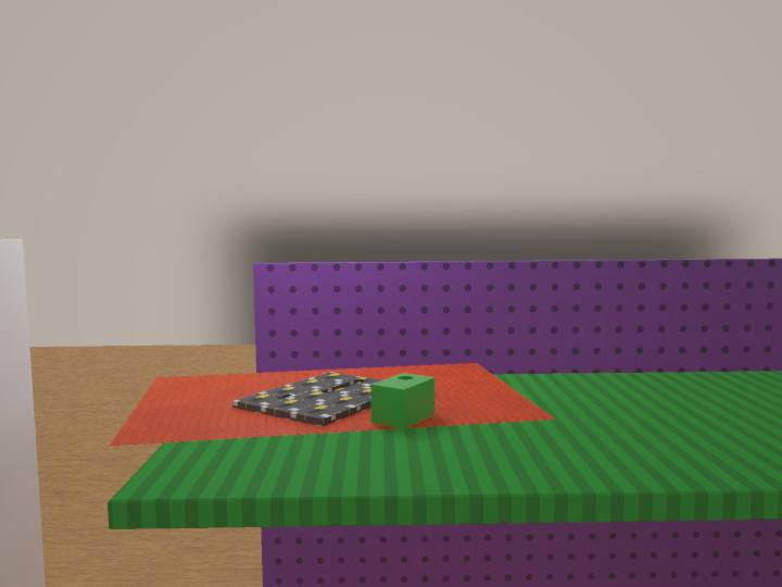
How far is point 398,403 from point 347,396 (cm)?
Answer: 14.3 centimeters
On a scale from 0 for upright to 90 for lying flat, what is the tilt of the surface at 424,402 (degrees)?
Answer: 0°
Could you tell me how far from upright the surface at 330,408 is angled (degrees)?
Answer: 90°
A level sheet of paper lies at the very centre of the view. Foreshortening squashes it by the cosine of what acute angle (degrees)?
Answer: 84°
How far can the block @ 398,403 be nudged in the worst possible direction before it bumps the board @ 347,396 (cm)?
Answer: 4.1 centimeters
